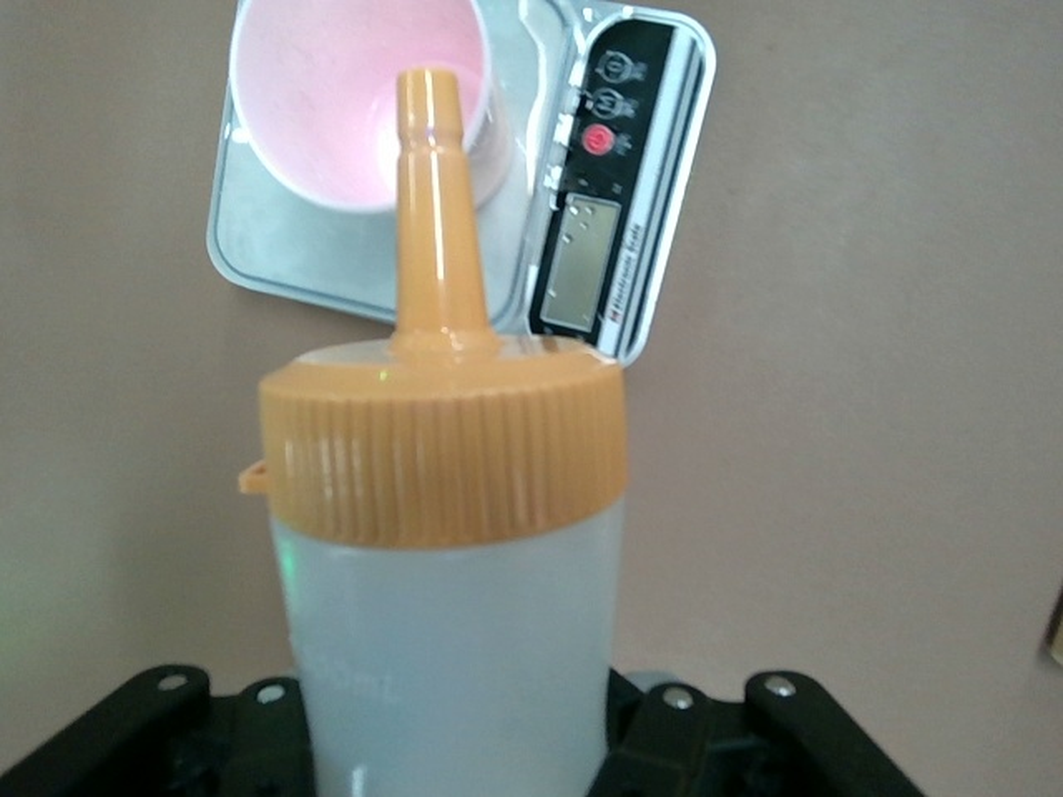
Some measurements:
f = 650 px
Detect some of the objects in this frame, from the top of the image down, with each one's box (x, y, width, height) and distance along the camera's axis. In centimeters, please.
silver digital scale: [208, 0, 508, 364], 26.3 cm
pink cup: [229, 0, 281, 213], 21.3 cm

